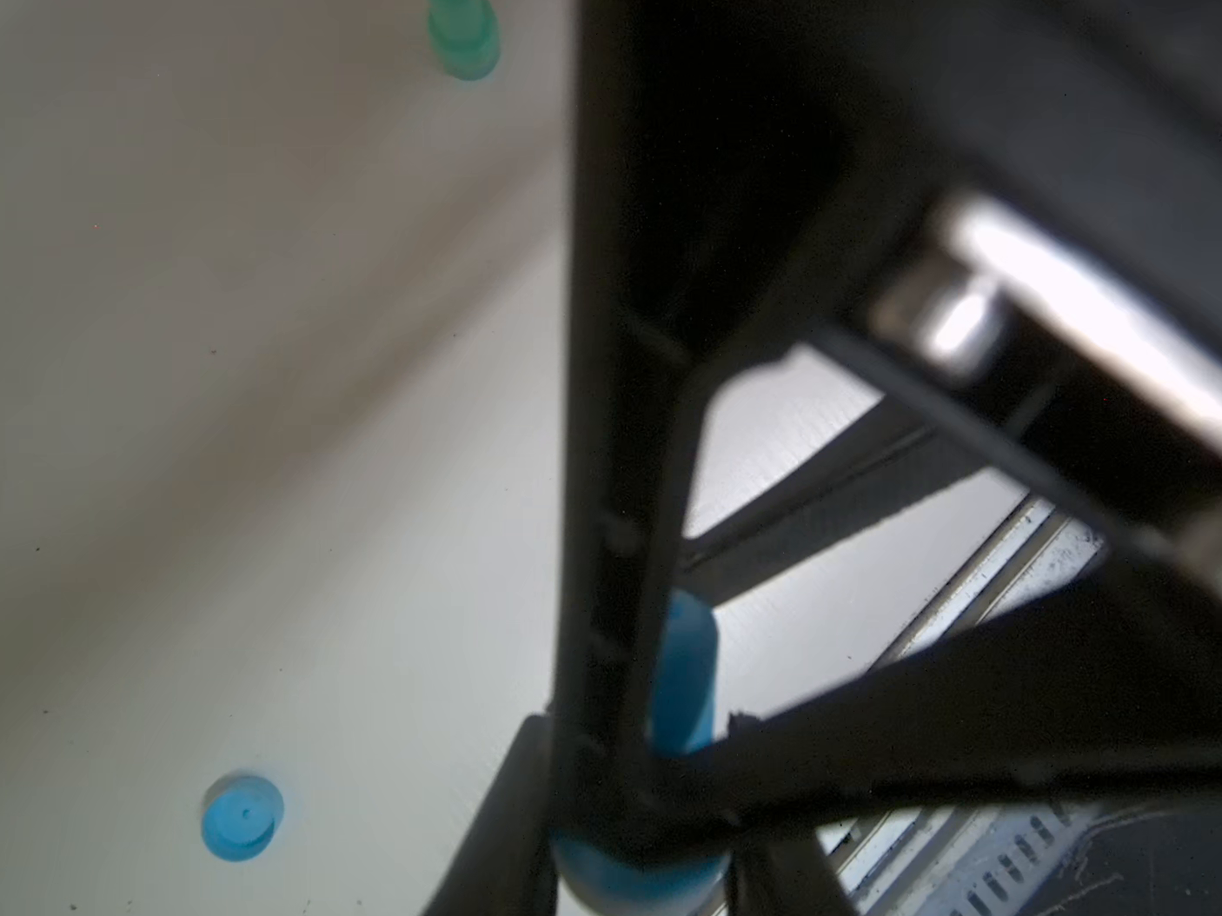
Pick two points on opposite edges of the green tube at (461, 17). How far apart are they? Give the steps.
Real size ≈ 2.5 cm
Opposite edges: (427, 22), (495, 13)
Size in pixels = √((495 − 427)² + (22 − 13)²) = 69 px
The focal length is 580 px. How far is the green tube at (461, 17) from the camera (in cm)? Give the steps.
Depth = focal length × real size / size in pixels = 580 × 2.5 / 69 = 21.0 cm
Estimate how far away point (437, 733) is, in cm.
23.6
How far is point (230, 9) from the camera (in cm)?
22.0
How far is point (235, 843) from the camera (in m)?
0.224
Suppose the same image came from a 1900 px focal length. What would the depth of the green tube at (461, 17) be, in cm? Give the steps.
Depth = focal length × real size / size in pixels = 1900 × 2.5 / 69 = 68.8 cm
